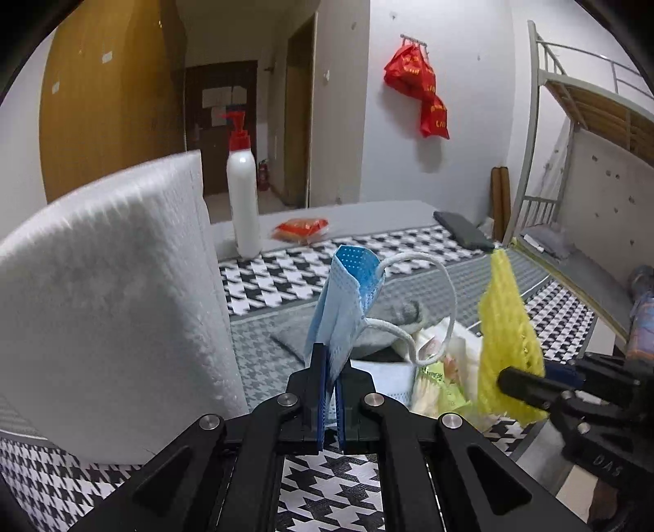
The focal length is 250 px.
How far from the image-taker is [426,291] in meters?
0.290

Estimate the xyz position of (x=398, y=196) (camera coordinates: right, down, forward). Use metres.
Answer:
(0.438, -0.559, 1.479)

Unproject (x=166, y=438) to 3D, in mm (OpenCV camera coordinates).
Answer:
(-90, 85, 98)

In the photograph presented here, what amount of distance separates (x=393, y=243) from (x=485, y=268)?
160mm

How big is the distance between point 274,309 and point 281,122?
2.877 meters

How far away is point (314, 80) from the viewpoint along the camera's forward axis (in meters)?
1.482

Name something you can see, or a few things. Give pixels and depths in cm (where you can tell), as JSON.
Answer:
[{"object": "grey cloth", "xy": [387, 340]}, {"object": "red snack packet", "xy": [303, 227], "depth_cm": 37.4}, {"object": "white foam block", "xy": [106, 295]}, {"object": "blue face mask", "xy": [348, 303], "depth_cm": 9.3}]

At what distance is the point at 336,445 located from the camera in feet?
0.478

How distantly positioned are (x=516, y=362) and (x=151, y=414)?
0.197 m

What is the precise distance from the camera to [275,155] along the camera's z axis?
2.858 metres

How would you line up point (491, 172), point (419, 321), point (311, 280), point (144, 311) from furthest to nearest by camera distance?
point (491, 172) → point (311, 280) → point (419, 321) → point (144, 311)

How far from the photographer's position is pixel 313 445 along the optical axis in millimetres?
65

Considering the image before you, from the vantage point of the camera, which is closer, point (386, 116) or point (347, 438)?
point (347, 438)

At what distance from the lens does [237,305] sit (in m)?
0.258

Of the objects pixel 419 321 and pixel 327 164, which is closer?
pixel 419 321

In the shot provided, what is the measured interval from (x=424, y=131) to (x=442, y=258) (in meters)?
1.281

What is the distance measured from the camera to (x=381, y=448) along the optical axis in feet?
0.202

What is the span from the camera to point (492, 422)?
14.4 cm
